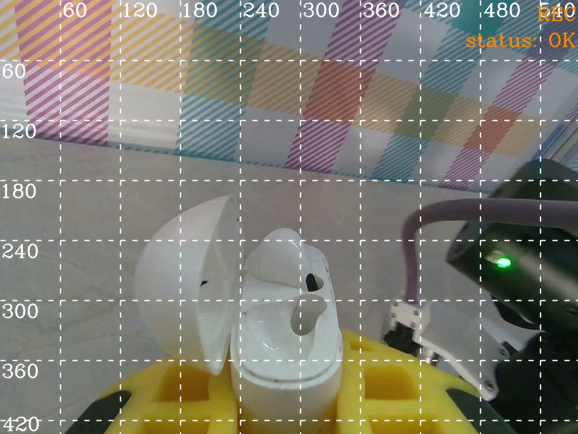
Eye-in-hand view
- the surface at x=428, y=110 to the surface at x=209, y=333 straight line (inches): 25
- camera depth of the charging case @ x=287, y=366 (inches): 2
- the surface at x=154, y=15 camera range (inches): 16
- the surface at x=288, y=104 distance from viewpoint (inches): 20
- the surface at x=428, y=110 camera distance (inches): 24
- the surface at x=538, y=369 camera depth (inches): 8
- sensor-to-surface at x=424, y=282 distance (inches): 18
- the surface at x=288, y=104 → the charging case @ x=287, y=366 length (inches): 20
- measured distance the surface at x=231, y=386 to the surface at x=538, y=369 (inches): 8
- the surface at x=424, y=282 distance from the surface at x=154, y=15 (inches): 18
